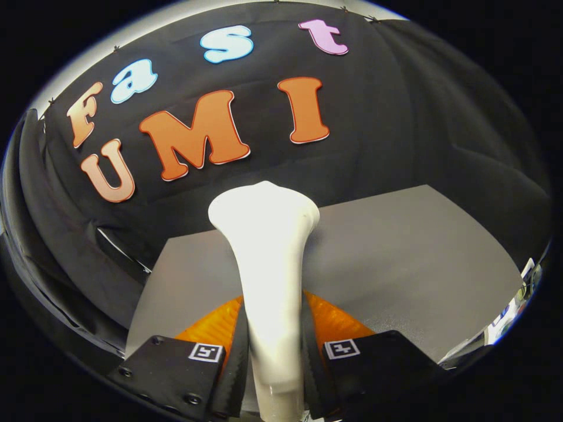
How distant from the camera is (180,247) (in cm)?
32.3

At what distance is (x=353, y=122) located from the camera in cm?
72.8

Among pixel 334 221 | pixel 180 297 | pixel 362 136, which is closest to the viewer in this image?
pixel 180 297

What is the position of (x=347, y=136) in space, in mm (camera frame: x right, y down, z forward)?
(296, -386, 765)

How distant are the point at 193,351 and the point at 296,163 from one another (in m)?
0.807

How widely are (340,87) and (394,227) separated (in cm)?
75.3

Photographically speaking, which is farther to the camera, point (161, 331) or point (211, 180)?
point (211, 180)

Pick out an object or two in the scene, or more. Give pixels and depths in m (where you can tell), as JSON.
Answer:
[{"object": "garment steamer", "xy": [268, 276]}, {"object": "counter", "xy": [410, 258], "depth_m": 0.190}, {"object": "black cloth wall", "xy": [422, 118]}]

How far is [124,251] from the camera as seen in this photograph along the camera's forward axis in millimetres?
844

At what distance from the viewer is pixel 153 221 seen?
2.547ft

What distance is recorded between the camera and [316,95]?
0.644 metres

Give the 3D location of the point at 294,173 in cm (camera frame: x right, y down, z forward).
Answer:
(5.8, -18.9, 81.9)

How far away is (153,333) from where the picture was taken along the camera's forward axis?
0.486ft

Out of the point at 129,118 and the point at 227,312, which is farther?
the point at 129,118

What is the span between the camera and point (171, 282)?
0.768 feet

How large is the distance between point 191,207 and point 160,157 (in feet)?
0.951

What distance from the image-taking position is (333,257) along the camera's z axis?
0.227 meters

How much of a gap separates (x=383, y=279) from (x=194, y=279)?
244mm
